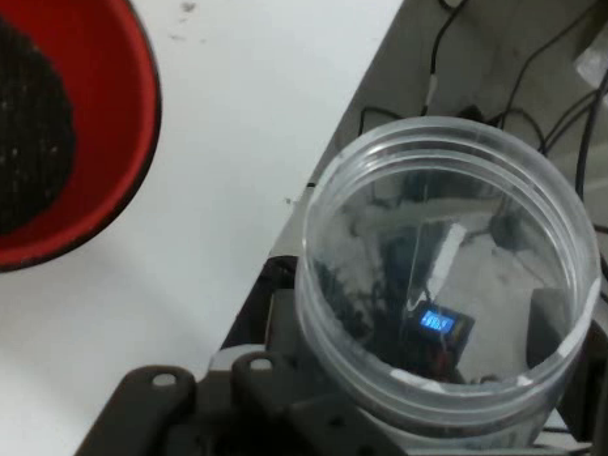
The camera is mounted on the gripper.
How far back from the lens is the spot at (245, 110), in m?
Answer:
0.427 m
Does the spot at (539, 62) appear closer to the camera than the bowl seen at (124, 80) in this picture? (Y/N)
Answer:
N
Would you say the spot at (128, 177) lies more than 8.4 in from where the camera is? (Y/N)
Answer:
Y
